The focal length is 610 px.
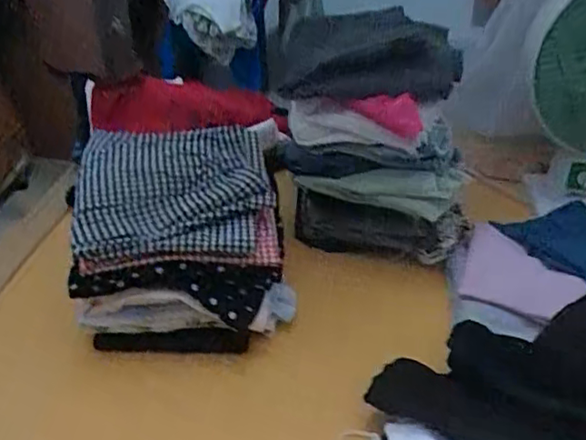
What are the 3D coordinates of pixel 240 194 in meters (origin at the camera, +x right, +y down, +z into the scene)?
(-0.062, -0.030, 0.717)

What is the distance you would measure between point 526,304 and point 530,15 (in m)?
0.416

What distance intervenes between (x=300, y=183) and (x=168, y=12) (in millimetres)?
1345

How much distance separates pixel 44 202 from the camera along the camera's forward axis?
67.55 inches

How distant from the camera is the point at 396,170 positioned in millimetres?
814

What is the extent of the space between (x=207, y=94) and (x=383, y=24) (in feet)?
1.362

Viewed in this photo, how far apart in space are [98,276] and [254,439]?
1.712ft

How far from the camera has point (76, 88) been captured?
3.721 feet

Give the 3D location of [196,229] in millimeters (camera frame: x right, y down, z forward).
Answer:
(-109, 11, 690)

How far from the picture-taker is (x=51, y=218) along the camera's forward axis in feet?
5.663

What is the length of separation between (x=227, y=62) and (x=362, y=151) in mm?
1205

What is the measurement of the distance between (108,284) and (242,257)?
150mm

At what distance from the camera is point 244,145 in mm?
755

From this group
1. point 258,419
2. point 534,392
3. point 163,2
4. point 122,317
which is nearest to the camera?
point 534,392

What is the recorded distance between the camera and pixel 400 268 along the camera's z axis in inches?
34.32

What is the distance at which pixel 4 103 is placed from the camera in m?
1.690

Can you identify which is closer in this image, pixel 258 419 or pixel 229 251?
pixel 229 251

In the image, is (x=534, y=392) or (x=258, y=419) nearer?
(x=534, y=392)

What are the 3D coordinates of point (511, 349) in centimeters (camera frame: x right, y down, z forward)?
(24.6, 14.6, 68.6)

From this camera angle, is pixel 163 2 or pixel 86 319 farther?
pixel 163 2

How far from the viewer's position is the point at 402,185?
0.818 metres

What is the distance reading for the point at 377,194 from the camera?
0.841m

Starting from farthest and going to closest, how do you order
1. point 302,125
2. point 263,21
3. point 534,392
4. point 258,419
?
point 263,21
point 258,419
point 302,125
point 534,392
